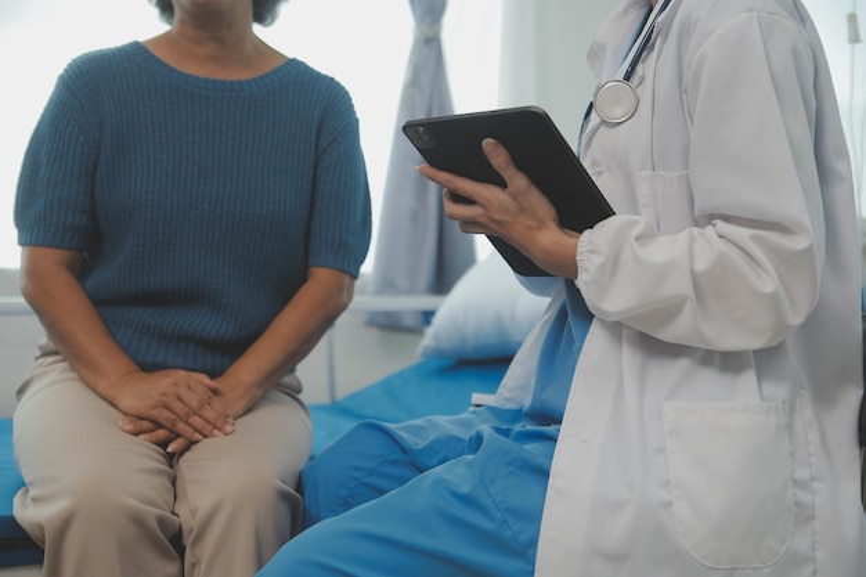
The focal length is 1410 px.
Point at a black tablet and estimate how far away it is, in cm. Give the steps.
Location: (527, 157)
Opposite edges: (408, 121), (610, 215)
Apparent size = sqrt((610 - 408)^2 + (215 - 121)^2) = 223 px
Real size ≈ 26.1 cm
Depth = focal length * real size / apparent size = 1410 * 26.1 / 223 = 165.0 cm
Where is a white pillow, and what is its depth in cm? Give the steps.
Location: (483, 314)
Opposite edges: (421, 356), (524, 288)
Apparent size = sqrt((524 - 421)^2 + (356 - 288)^2) = 123 px
Real size ≈ 24.4 cm
Depth = focal length * real size / apparent size = 1410 * 24.4 / 123 = 279.7 cm
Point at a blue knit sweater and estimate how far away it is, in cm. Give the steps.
Location: (195, 197)
Opposite edges: (21, 180), (370, 213)
Apparent size = sqrt((370 - 21)^2 + (213 - 180)^2) = 351 px
Real size ≈ 50.9 cm
Depth = focal length * real size / apparent size = 1410 * 50.9 / 351 = 204.5 cm
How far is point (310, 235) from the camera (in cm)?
211.8
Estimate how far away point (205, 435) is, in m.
1.92
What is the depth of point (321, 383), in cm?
329.6
